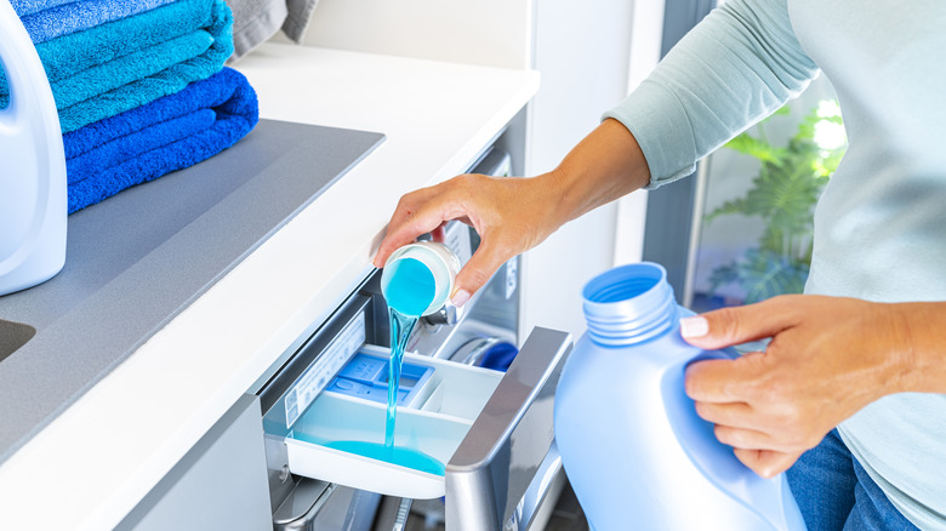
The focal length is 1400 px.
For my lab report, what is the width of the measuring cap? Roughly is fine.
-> 2 inches
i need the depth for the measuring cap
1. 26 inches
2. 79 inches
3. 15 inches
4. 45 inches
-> 4.
